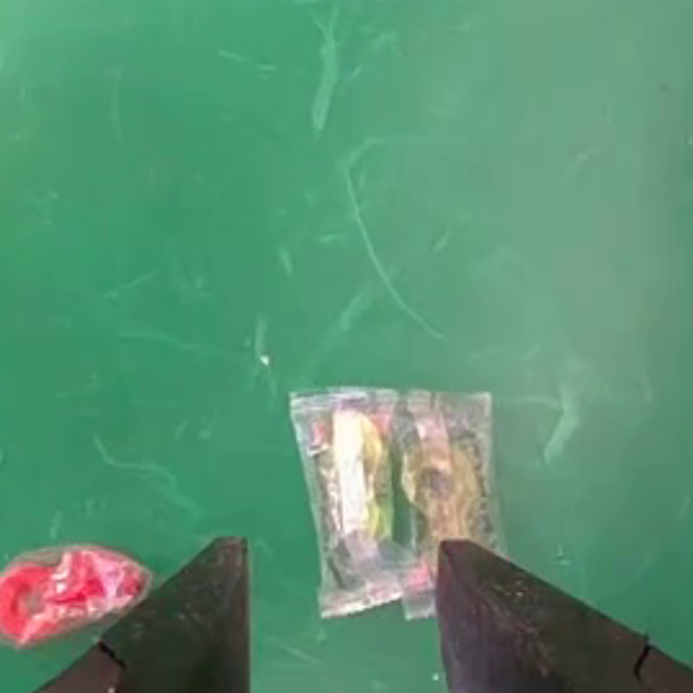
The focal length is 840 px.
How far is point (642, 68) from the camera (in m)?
0.28
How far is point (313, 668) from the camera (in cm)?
29.0
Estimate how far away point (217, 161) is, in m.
0.30
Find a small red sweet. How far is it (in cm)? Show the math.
Position in the image: (60, 591)
Opposite edges: (53, 552), (78, 628)
Size in pixels = √((78 - 53)² + (628 - 552)²) = 80 px
Physical size ≈ 2.7 cm
Depth = focal length × physical size / size in pixels = 840 × 2.7 / 80 = 28.4 cm
